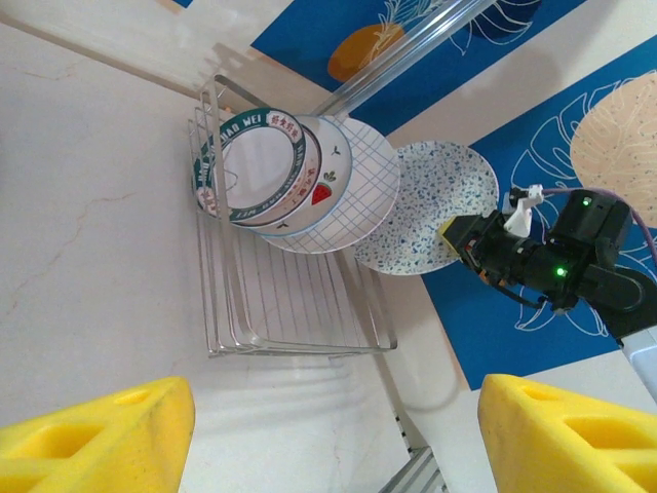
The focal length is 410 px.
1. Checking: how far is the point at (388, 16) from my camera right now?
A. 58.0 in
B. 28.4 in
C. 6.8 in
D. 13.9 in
B
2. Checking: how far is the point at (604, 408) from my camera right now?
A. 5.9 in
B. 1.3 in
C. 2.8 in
C
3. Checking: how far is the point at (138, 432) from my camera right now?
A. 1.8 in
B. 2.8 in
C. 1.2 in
B
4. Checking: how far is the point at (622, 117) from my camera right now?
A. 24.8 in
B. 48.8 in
A
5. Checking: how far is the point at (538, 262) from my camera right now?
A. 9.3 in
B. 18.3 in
B
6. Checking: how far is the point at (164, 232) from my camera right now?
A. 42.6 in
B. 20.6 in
B
